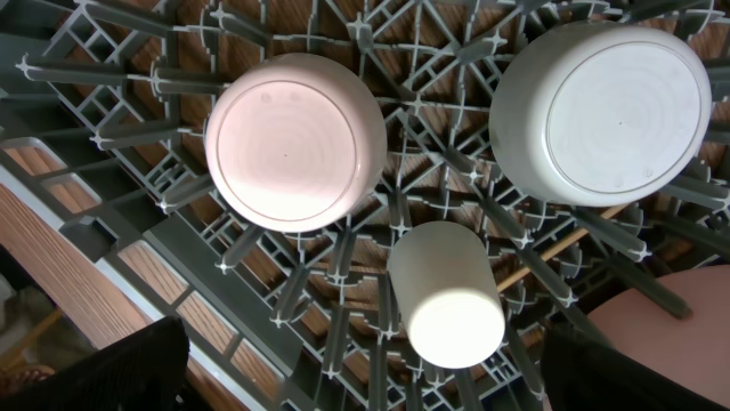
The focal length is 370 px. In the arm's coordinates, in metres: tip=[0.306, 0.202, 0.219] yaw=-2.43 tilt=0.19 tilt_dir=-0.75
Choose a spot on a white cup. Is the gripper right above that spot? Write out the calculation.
White cup: pixel (441, 279)
Spot straight below the gripper: (369, 199)
Offset right in the picture ≈ 0.043 m
Offset up in the picture ≈ -0.039 m
Picture right, in the arm's axes = (cos(yaw), sin(yaw)) = (cos(-2.43), sin(-2.43)) = (-0.757, -0.653)
Picture up, in the arm's axes = (-sin(yaw), cos(yaw)) = (0.653, -0.757)
Move = offset right × picture right + offset up × picture up = 0.043 × (-0.757, -0.653) + (-0.039) × (0.653, -0.757) = (-0.058, 0.001) m
Target = tip + move = (0.306, 0.202) + (-0.058, 0.001) = (0.248, 0.203) m
Distance to move = √((-0.058)² + 0.001²) = 0.058 m
Lined up (within 0.02 m)? 0.058 ≥ 0.02, so no
